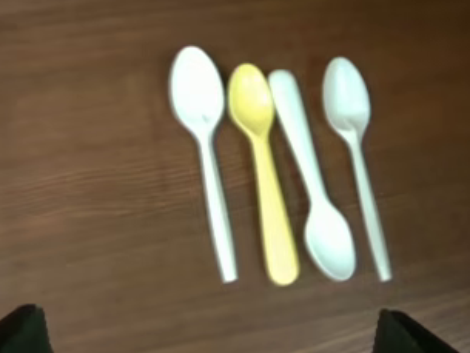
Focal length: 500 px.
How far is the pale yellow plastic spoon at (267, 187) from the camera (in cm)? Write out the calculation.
Actual size ≈ 15.9 cm
Endpoints: (243, 66), (286, 283)
Apparent size = √((286 - 243)² + (283 - 66)²) = 221 px
Distance = focal length · actual size / apparent size = 500 · 15.9 / 221 = 36.0 cm
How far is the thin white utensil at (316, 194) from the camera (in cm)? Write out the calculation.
Actual size ≈ 15.5 cm
Endpoints: (286, 71), (338, 279)
Apparent size = √((338 - 286)² + (279 - 71)²) = 214 px
Distance = focal length · actual size / apparent size = 500 · 15.5 / 214 = 36.2 cm
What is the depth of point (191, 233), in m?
0.349
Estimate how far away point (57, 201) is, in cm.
34.1
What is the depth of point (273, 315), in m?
0.344
